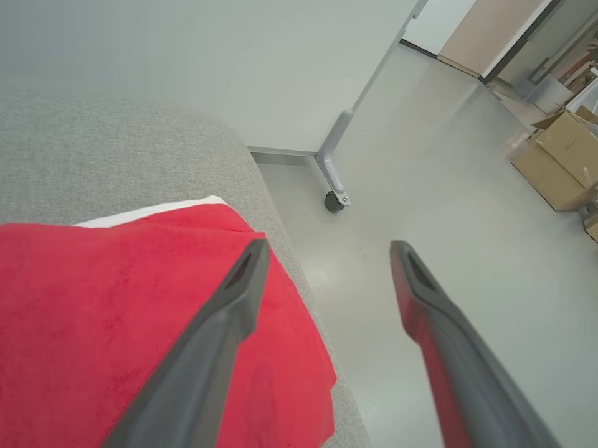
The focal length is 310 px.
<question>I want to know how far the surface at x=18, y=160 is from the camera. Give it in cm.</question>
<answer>22.9</answer>
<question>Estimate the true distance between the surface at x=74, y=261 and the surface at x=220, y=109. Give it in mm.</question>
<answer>572</answer>
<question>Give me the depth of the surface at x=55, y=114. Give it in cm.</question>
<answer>27.3</answer>
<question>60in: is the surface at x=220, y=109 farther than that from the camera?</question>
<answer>No</answer>
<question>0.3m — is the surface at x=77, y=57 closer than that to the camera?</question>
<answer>No</answer>
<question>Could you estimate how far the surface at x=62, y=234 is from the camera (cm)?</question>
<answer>16.5</answer>
